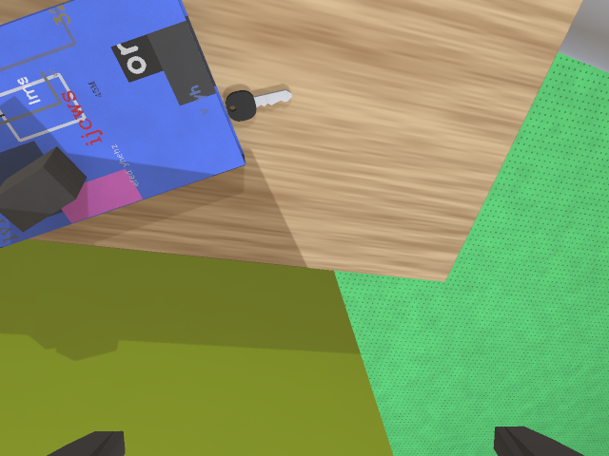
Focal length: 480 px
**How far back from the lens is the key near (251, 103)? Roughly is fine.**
roughly 12 inches

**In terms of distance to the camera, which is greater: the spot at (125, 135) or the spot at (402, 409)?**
the spot at (402, 409)

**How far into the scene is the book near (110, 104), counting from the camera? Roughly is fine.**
roughly 11 inches

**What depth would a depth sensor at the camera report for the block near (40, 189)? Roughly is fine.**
roughly 11 inches

